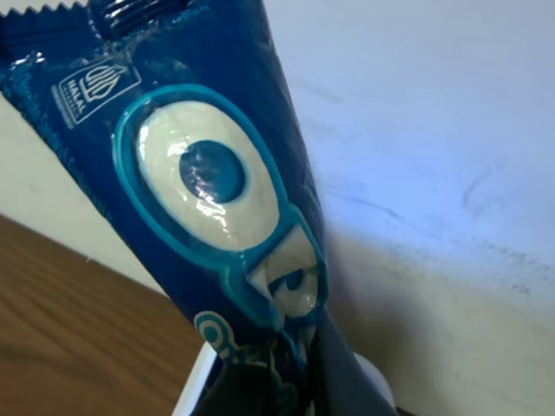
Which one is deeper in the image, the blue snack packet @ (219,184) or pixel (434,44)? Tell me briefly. Pixel (434,44), I'd say.
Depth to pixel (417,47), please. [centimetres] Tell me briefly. Around 12 cm.
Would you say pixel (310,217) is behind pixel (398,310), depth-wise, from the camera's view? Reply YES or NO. NO
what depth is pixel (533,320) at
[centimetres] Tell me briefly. Depth: 16 cm.
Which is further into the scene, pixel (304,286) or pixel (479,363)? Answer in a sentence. My answer is pixel (479,363).
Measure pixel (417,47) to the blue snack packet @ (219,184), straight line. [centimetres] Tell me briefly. 9 cm
